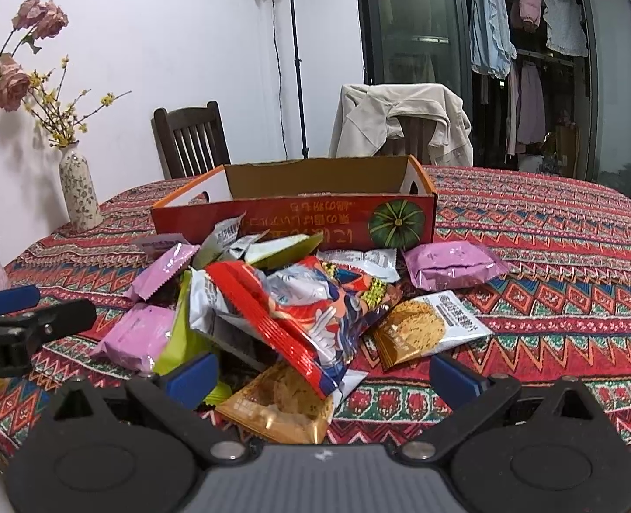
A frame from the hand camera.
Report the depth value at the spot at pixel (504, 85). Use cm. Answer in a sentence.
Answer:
It's about 247 centimeters away.
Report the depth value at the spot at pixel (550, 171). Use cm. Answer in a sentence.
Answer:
It's about 301 centimeters away.
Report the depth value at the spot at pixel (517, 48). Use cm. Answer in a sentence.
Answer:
It's about 219 centimeters away.
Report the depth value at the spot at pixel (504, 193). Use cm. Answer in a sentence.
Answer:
It's about 53 centimeters away.
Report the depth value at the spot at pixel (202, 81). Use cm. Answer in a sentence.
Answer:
It's about 115 centimeters away.
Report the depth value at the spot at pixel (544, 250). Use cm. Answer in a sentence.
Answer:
It's about 33 centimeters away.
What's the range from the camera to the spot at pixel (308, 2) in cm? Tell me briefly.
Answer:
Approximately 154 centimeters.
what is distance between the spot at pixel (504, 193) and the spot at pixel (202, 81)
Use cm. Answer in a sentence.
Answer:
I'd say 120 centimeters.
